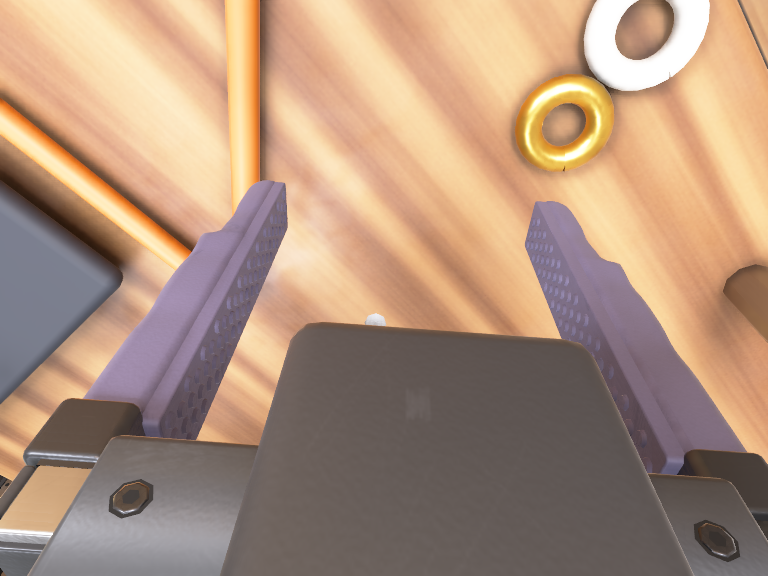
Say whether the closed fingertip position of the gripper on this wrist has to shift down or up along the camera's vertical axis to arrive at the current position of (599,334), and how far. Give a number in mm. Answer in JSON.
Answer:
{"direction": "down", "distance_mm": 35}

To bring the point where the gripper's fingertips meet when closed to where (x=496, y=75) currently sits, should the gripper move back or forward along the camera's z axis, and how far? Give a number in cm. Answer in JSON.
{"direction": "forward", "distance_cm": 5.5}

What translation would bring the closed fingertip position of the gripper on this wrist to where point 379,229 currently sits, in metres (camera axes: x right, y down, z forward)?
(-0.011, -0.007, 0.100)

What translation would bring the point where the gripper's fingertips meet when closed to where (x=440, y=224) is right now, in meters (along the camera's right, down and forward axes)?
(0.022, -0.009, 0.097)

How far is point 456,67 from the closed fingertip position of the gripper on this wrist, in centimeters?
9.4

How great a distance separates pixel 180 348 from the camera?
0.09m

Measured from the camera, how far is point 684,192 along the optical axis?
0.25 meters

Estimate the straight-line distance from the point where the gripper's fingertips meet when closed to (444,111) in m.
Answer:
0.09

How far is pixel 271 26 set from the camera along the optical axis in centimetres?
21.4

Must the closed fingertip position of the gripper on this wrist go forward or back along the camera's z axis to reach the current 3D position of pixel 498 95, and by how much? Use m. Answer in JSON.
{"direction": "forward", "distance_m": 0.060}

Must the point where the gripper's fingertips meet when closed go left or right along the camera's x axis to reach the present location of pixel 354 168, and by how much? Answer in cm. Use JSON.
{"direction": "left", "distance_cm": 2.3}

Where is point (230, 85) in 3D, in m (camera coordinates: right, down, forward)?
(-0.067, -0.089, 0.218)

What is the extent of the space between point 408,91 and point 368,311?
0.13 m

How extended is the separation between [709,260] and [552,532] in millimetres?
289

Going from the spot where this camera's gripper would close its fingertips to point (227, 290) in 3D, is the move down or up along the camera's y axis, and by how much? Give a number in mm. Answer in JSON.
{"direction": "down", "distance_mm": 25}

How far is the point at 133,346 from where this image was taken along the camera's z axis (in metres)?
0.09

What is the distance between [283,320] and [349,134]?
4.83 inches

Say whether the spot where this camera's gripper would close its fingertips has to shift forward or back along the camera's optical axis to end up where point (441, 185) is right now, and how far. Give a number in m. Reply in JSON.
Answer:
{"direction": "forward", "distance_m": 0.085}

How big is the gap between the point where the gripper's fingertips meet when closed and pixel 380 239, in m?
0.10

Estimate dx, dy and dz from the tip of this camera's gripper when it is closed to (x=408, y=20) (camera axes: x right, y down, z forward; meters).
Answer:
(0.002, -0.089, 0.044)
